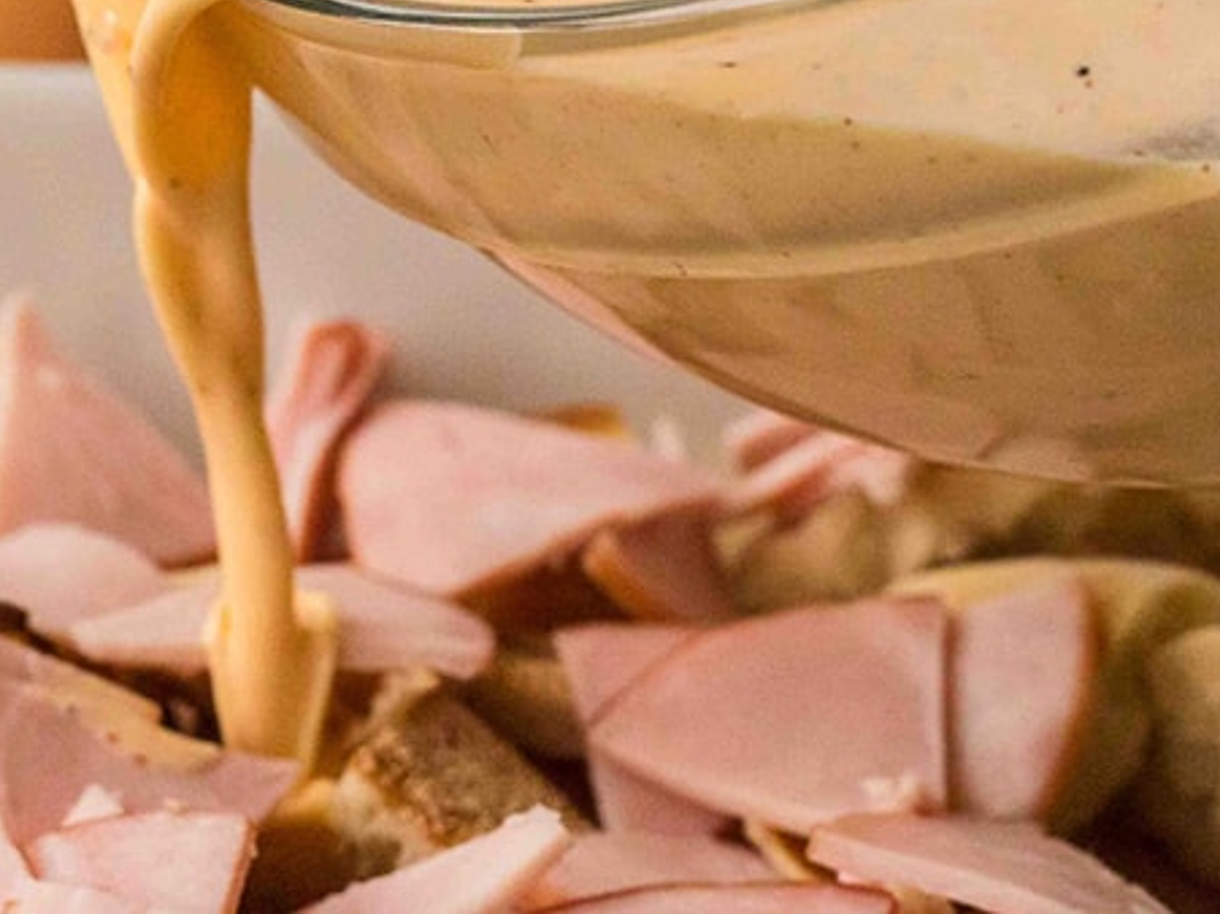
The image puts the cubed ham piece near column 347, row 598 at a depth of 66.2cm.
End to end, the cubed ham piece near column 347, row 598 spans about 5.1cm.
